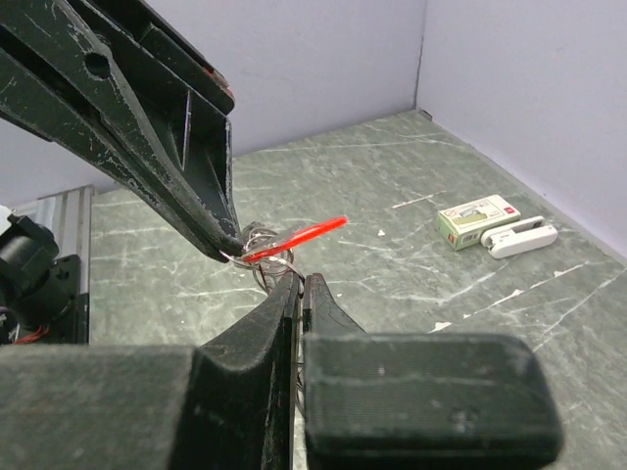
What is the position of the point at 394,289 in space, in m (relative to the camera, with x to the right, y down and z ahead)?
(0.100, 0.078, 0.525)

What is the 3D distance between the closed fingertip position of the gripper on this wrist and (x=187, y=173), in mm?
63

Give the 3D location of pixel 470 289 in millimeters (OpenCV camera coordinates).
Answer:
(202, 77, 518)

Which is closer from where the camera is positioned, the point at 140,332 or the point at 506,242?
the point at 140,332

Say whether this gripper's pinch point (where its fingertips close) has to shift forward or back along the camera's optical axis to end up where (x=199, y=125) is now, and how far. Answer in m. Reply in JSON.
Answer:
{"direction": "forward", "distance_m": 0.031}

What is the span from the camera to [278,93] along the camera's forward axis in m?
0.76

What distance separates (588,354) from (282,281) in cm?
46.6

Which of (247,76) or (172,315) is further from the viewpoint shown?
(247,76)

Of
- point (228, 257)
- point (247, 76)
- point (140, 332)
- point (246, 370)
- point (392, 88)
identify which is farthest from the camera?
point (392, 88)

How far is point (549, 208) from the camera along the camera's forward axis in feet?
2.06

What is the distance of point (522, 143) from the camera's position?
2.186 feet

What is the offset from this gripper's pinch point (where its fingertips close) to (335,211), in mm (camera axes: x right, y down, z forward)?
(28, -51, 497)

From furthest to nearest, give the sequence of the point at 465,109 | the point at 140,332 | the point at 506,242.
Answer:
the point at 465,109 → the point at 506,242 → the point at 140,332

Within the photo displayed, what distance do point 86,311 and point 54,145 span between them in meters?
0.34

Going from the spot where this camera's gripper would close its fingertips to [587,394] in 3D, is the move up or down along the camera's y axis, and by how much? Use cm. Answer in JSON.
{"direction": "down", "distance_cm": 15.8}

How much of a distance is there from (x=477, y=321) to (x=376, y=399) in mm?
500

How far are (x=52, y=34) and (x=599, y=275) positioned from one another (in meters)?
0.63

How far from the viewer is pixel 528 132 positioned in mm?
649

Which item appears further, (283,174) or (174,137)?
(283,174)

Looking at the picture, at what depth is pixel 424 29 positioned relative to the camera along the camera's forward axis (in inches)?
31.61

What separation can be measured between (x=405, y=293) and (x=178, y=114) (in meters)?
0.41

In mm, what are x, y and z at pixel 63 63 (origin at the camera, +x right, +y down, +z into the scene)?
(-89, -59, 132)

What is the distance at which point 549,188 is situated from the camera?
64.5 centimetres

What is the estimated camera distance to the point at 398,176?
0.71 metres

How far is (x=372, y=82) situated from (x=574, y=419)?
0.70m

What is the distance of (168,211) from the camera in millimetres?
144

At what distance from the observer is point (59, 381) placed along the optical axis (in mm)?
32
